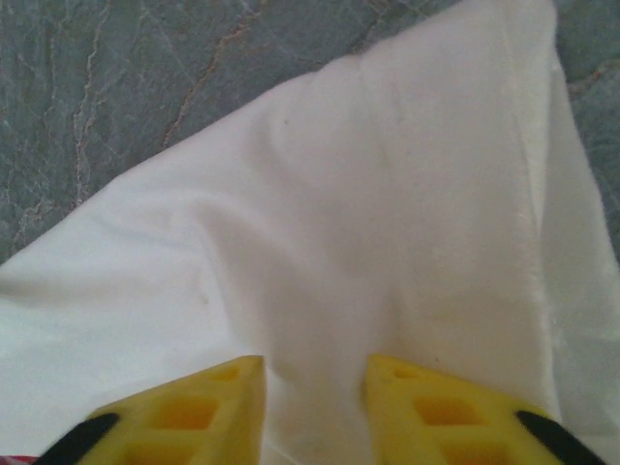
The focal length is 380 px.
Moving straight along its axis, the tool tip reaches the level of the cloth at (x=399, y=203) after 16 mm.
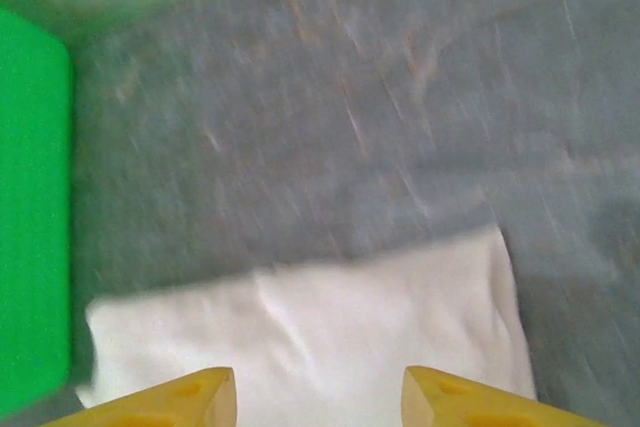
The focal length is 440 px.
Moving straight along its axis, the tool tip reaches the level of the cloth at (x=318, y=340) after 86 mm.
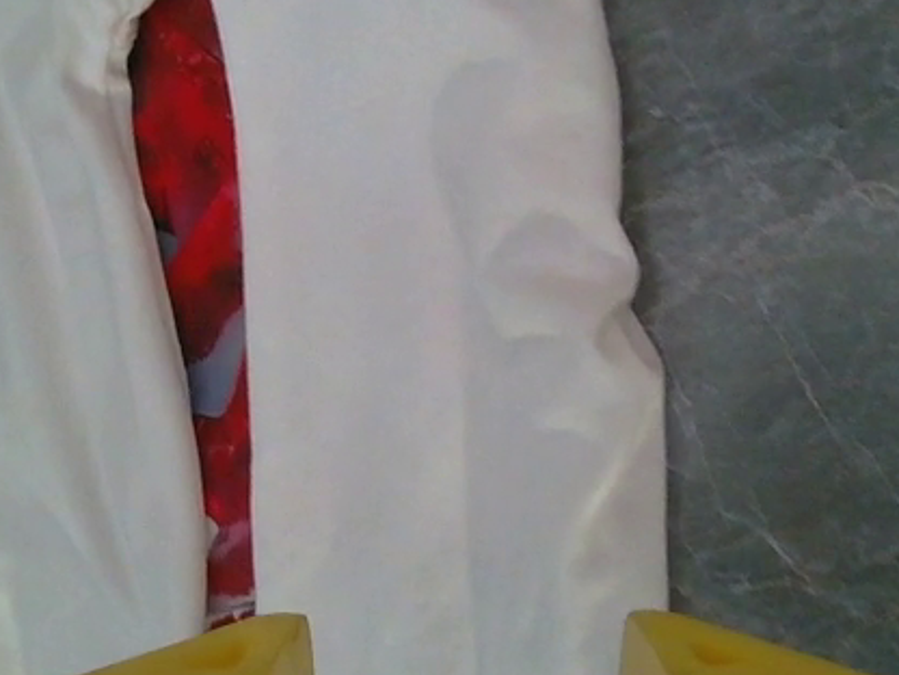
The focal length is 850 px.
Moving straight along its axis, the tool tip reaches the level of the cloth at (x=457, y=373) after 93 mm.
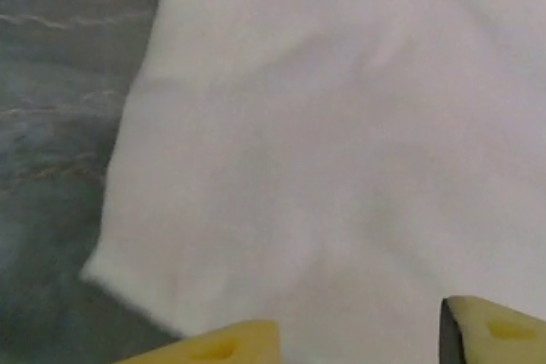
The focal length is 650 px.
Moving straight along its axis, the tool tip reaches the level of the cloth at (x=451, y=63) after 95 mm.
